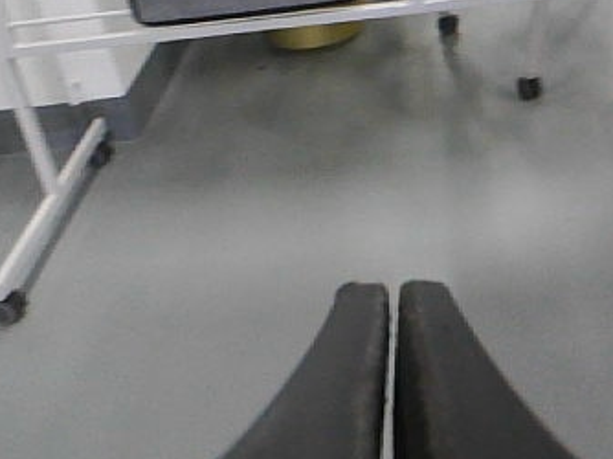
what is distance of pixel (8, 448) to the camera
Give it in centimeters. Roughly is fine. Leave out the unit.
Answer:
145
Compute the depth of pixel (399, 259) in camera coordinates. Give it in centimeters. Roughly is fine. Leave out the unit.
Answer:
163
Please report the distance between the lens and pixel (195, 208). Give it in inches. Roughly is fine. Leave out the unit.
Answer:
75
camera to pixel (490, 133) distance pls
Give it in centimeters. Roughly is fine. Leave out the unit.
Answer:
193
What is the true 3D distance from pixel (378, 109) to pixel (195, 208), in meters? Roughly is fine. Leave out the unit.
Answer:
0.50
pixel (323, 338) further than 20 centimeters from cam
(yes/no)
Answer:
No.
